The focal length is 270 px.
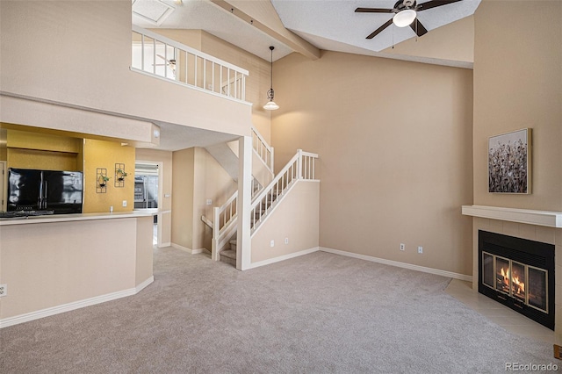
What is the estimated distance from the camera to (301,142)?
6.97 metres

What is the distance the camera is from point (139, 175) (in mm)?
10820

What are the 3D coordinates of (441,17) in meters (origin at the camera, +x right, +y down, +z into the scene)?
(2.36, -2.50, 3.93)

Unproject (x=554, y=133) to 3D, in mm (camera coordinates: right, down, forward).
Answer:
(2955, -574, 2883)

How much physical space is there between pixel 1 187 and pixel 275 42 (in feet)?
21.3

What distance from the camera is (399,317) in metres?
3.11

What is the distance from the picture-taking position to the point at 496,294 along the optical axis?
3.58 meters

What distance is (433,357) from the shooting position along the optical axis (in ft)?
7.72

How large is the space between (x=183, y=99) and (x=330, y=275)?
369cm

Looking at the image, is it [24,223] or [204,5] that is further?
[204,5]

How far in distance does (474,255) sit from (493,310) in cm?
93

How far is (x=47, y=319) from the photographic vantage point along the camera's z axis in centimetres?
300

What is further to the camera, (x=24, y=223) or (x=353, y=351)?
(x=24, y=223)

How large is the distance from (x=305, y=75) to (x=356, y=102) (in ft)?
5.96

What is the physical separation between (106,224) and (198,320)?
1776 mm

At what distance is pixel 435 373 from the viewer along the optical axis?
2.14 meters

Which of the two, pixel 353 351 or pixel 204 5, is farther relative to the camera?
pixel 204 5

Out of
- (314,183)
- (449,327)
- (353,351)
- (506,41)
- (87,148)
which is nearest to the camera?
(353,351)

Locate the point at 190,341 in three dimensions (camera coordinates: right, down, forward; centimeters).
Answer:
(-88, 149, 257)

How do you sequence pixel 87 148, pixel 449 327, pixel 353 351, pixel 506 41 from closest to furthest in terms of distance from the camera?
pixel 353 351
pixel 449 327
pixel 506 41
pixel 87 148

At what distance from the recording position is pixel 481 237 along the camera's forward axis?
3914mm

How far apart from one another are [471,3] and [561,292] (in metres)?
3.78

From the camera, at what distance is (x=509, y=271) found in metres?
3.43
